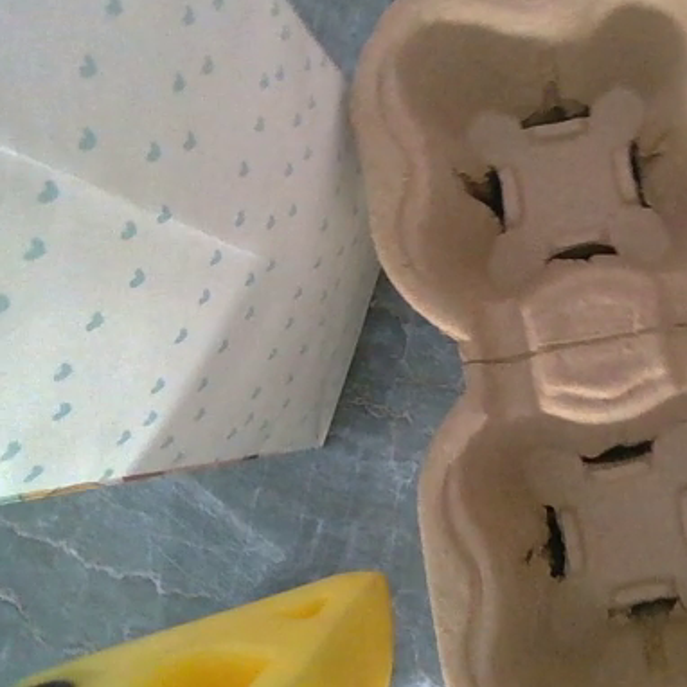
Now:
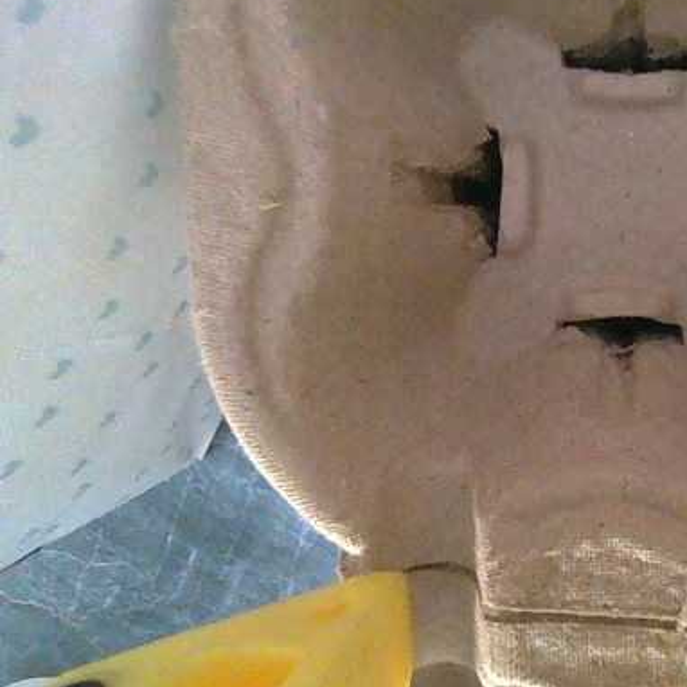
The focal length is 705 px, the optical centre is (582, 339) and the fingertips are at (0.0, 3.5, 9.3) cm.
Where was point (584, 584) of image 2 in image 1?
[584, 323]
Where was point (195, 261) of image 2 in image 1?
[373, 210]
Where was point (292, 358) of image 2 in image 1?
[421, 252]
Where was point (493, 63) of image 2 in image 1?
[485, 133]
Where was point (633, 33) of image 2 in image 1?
[555, 103]
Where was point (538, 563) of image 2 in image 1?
[558, 317]
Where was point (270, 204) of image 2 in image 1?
[405, 178]
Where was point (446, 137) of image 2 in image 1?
[471, 165]
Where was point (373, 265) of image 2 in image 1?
[451, 215]
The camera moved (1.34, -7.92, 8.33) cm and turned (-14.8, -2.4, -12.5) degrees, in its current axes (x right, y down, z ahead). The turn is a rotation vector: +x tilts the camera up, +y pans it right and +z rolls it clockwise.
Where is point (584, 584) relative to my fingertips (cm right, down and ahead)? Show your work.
Match in image 1: (584, 323)
Lens distortion: small
Without the rotation = (584, 323) rotated by (14.8, 2.4, 12.5) degrees = (638, 141)
Disparity in y = 141 - 584 = -443 px
Pixels from centre = 141 - 339 = -198 px
Depth = (focal length × move down - pixels from centre × move ahead) / disparity = (705 × (-7.92) - (-198) × 8.33) / (-443) = (-5583.6 - (-1649.34)) / (-443) = -3934.26 / (-443) = 8.9 cm
Right of the camera = (x - centre x) × depth / focal length = (584 - 582) × 8.9 / 705 = 0.0 cm
Down from the camera = (y - centre y) × depth / focal length = (584 - 339) × 8.9 / 705 = 3.1 cm
Offset = (right, down, depth) - fingertips = (0.0, 3.1, 8.9) - (0.0, 3.5, 9.3) = (0.0, -0.4, -0.4) cm
Between the fingers? yes
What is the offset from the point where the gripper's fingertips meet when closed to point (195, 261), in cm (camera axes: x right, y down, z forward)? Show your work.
Match in image 1: (373, 210)
Lens distortion: small
Without the rotation = (373, 210) rotated by (14.8, 2.4, 12.5) degrees = (443, -33)
Disparity in y = -33 - 261 = -294 px
Pixels from centre = -33 - 339 = -372 px
Depth = (focal length × move down - pixels from centre × move ahead) / disparity = (705 × (-7.92) - (-372) × 8.33) / (-294) = (-5583.6 - (-3098.76)) / (-294) = -2484.84 / (-294) = 8.5 cm
Right of the camera = (x - centre x) × depth / focal length = (195 - 582) × 8.5 / 705 = -4.7 cm
Down from the camera = (y - centre y) × depth / focal length = (261 - 339) × 8.5 / 705 = -0.9 cm
Offset = (right, down, depth) - fingertips = (-4.7, -0.9, 8.5) - (0.0, 3.5, 9.3) = (-4.7, -4.4, -0.8) cm
Between the fingers? no
